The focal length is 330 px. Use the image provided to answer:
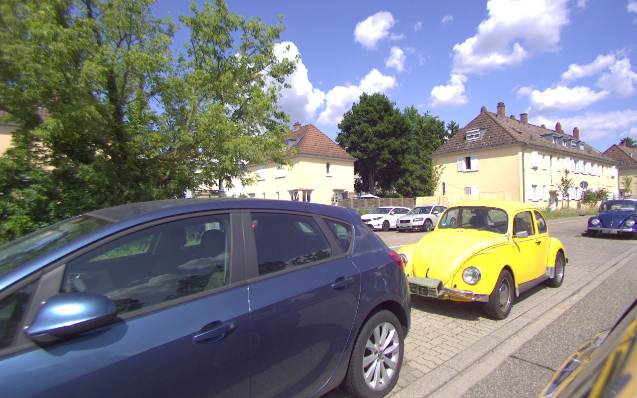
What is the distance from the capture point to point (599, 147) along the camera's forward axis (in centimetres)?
4589

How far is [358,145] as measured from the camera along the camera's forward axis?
1673 inches

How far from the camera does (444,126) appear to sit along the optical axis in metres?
50.5

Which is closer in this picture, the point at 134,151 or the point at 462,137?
the point at 134,151

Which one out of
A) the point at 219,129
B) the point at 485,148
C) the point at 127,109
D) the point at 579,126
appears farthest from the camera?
the point at 579,126

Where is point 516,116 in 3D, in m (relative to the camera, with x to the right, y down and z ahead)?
(23.66, -8.91, 38.56)

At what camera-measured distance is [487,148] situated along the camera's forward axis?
30815mm

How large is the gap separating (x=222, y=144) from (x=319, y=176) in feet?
83.1

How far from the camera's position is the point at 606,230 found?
507 inches

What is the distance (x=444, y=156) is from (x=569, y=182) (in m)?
11.0

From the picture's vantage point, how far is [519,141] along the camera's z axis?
28467mm

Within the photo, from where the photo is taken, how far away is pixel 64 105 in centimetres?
648

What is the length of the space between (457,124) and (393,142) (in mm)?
20823

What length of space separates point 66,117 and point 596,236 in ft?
57.8

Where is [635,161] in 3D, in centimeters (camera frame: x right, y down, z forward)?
(5035, -507, 5158)

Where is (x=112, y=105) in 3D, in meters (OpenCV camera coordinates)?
(-5.19, -2.21, 8.47)

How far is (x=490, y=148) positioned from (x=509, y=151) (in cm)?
166

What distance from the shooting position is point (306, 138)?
1373 inches

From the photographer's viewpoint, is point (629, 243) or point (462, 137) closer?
point (629, 243)

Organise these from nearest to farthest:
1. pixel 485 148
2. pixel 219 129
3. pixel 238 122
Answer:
pixel 219 129, pixel 238 122, pixel 485 148

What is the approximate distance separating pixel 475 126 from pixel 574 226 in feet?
62.8

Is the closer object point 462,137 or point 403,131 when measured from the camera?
point 462,137

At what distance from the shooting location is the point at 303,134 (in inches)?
1421
